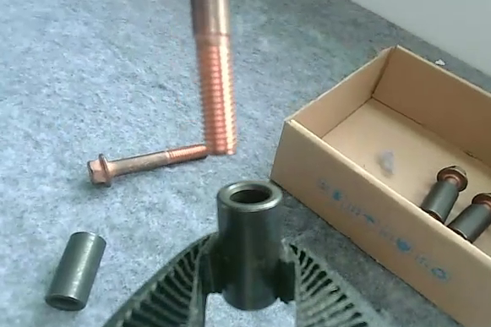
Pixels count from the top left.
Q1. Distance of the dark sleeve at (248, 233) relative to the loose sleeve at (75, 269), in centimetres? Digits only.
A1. 12.1

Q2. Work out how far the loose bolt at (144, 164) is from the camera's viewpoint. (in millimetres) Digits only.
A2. 237

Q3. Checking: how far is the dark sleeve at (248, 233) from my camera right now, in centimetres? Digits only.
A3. 10.0

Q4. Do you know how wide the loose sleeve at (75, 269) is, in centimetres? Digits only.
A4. 1.8

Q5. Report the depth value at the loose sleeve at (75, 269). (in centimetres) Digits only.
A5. 18.0

